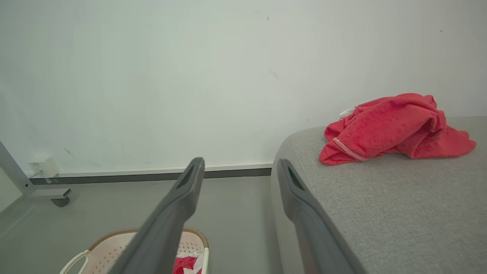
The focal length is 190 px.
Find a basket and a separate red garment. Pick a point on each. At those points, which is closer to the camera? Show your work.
Basket: pixel (102, 254), depth: about 44.6 cm
Separate red garment: pixel (394, 125), depth: about 26.4 cm
Comparison: 26.4 < 44.6
Closer to the camera: separate red garment
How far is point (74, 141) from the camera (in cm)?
77.2
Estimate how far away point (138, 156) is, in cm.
80.4
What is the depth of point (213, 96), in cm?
66.9
